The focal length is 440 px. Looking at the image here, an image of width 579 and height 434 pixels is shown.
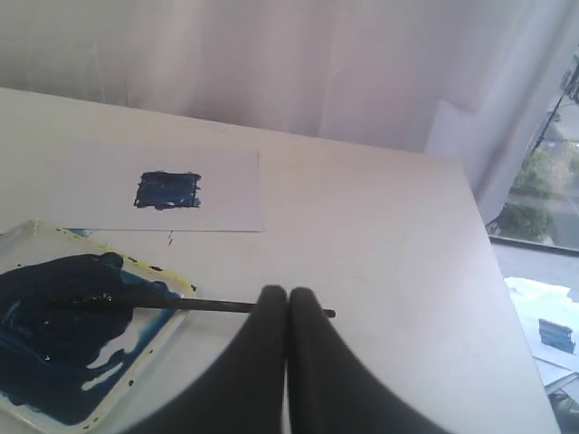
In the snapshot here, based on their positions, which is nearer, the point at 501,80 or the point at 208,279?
the point at 208,279

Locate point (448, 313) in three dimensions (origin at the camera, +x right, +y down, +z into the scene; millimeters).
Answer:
(192, 141, 541)

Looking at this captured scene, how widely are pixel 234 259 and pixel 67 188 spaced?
0.954ft

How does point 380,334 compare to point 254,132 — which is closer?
point 380,334

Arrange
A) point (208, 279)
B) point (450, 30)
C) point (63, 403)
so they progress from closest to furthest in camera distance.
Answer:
1. point (63, 403)
2. point (208, 279)
3. point (450, 30)

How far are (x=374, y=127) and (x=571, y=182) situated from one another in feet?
5.475

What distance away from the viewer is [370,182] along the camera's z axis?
0.750m

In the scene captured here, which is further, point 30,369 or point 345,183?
point 345,183

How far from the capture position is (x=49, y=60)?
2.774ft

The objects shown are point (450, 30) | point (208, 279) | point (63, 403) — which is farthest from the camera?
point (450, 30)

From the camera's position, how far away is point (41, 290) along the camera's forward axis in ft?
1.665

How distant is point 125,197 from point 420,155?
52.1 cm

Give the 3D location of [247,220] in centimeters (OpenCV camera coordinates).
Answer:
(-6.0, 3.4, 64.8)

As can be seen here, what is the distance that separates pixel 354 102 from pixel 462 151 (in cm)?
23.3

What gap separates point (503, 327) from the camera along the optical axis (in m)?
0.530

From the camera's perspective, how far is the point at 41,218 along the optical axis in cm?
61.5

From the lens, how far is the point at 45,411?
15.80 inches

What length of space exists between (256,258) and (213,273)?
0.061 m

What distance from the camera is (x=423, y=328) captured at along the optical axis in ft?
1.709

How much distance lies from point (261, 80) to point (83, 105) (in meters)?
0.354

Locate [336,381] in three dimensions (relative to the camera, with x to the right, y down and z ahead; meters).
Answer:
(0.007, 0.028, 0.069)

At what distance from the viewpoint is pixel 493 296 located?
56.8cm

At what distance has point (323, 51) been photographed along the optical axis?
0.779 metres
